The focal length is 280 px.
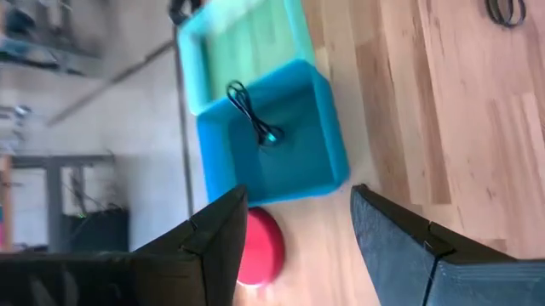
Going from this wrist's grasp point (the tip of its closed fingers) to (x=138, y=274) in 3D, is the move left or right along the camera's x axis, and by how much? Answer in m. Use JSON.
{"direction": "left", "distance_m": 0.028}

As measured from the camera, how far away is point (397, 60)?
366 mm

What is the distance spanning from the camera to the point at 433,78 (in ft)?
1.114

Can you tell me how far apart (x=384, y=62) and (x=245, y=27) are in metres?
0.286

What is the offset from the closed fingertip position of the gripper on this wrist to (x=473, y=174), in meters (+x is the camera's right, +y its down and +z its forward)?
(0.219, 0.003, 0.204)

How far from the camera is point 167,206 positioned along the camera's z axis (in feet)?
7.303

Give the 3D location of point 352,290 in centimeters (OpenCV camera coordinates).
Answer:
(11.4, 19.8, 40.1)

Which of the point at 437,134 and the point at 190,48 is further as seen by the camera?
the point at 190,48

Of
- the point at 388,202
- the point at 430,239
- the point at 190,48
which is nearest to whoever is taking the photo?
the point at 430,239

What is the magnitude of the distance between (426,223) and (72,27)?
3961 millimetres

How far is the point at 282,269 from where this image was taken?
0.480 m

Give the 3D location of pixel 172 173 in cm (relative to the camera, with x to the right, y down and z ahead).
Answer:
(-80.8, 14.5, 217.4)

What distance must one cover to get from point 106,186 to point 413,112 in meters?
3.138

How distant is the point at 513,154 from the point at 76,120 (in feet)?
13.649

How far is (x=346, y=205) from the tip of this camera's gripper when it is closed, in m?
0.319

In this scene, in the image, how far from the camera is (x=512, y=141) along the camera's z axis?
294mm

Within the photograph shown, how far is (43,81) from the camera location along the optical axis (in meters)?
4.028

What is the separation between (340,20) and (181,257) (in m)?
0.441

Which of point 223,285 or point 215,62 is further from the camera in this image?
point 215,62

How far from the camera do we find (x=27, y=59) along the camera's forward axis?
116.06 inches

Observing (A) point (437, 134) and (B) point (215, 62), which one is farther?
(B) point (215, 62)

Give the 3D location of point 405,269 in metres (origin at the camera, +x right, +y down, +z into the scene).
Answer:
(0.032, 0.028, 0.068)

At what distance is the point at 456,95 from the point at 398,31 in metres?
0.113

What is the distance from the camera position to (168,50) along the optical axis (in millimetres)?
2214

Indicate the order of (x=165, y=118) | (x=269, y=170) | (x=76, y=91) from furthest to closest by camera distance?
(x=76, y=91)
(x=165, y=118)
(x=269, y=170)

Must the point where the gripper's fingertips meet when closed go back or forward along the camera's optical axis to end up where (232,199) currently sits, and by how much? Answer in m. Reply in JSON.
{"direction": "back", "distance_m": 0.018}

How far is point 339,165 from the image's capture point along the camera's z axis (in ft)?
1.230
